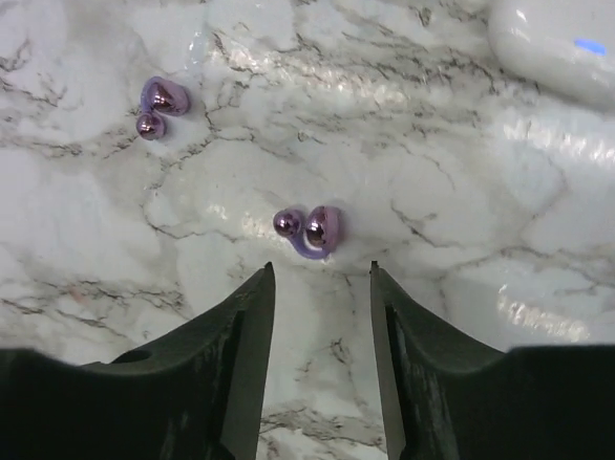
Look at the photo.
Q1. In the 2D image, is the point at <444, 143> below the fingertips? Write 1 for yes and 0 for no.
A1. 0.

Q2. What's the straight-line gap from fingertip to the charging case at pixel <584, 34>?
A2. The fingertips are 119 mm from the charging case at pixel <584, 34>.

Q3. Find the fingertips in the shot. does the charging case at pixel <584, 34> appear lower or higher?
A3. In the shot, the charging case at pixel <584, 34> appears higher than the fingertips.

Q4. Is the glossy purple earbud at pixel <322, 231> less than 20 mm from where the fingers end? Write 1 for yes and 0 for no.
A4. 0

